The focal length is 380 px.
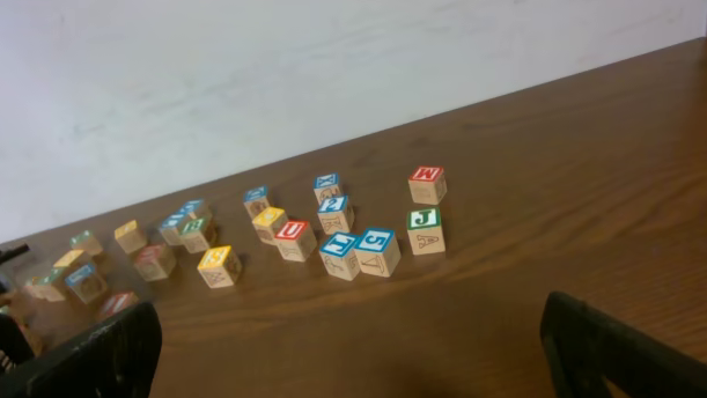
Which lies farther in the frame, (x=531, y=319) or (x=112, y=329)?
(x=531, y=319)

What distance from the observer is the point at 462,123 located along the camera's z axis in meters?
0.562

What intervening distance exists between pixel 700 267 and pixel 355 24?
0.469 metres

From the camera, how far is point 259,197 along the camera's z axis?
1.553ft

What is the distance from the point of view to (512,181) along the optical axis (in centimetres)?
41.1

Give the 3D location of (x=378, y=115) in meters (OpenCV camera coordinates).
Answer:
(0.041, -0.136, 0.608)

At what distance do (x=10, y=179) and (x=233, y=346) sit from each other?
57.7 cm

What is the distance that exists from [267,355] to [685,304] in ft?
0.975

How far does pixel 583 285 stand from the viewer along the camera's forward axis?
0.921 ft

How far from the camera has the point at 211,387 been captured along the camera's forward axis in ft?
0.962

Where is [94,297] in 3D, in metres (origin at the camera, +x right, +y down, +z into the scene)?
(-0.310, 0.118, 0.438)

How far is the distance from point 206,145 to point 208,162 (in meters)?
0.031

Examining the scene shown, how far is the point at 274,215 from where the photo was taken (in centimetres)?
42.2

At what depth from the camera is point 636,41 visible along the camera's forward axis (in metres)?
0.593

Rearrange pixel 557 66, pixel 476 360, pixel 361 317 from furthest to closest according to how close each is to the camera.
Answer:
pixel 557 66 → pixel 361 317 → pixel 476 360

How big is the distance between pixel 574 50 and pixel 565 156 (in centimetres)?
27.3

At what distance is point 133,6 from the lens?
1.640 feet

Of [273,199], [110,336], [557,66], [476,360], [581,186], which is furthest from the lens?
[557,66]

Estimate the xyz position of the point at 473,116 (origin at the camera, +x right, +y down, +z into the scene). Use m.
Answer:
(0.182, -0.125, 0.570)

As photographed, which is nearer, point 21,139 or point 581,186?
point 581,186

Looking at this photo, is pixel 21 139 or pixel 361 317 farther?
pixel 21 139

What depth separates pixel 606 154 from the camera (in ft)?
1.333

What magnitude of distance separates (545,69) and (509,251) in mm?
408
